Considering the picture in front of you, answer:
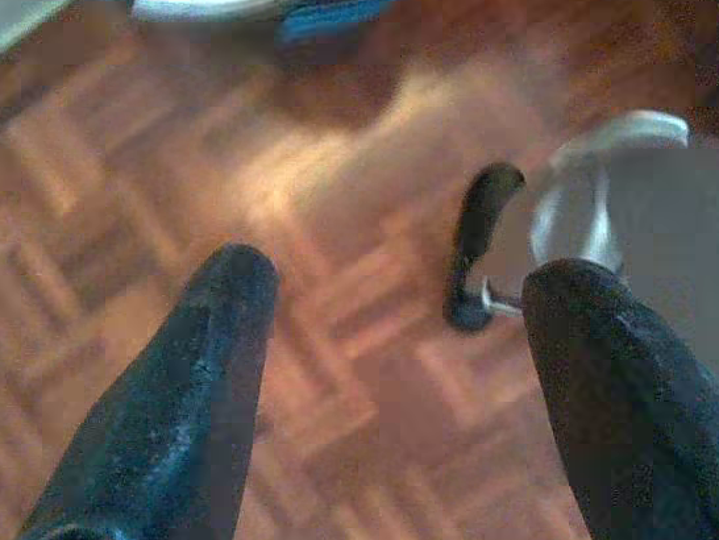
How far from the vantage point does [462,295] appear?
1.970 feet

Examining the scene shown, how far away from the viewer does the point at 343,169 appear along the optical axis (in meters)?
0.621

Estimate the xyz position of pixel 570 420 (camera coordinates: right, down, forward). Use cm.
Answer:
(3.3, 2.4, 8.5)

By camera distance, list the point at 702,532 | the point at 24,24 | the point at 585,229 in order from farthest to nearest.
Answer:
the point at 24,24
the point at 585,229
the point at 702,532

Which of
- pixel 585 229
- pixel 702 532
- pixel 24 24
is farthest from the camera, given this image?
pixel 24 24

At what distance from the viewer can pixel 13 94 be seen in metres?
0.620

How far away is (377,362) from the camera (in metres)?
0.642

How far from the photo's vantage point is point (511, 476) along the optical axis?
0.651m

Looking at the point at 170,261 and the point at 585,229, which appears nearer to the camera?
the point at 585,229

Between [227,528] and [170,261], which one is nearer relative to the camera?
[227,528]

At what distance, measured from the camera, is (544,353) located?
9.6cm

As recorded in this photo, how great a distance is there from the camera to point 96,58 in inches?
24.13

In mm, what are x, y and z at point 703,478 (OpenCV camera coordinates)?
(37, 22, 57)

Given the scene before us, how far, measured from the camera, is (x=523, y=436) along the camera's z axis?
0.645m

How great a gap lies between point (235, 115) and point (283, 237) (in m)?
0.154

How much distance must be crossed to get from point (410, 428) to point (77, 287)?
0.441 metres

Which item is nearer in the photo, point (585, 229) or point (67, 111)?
point (585, 229)

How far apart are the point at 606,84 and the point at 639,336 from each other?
62.9 centimetres

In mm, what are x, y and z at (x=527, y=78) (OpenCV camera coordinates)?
(194, -222, 604)

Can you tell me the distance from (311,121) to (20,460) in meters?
0.562

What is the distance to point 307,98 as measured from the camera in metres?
0.613

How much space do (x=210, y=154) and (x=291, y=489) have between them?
1.378 ft

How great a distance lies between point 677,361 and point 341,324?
0.579 m
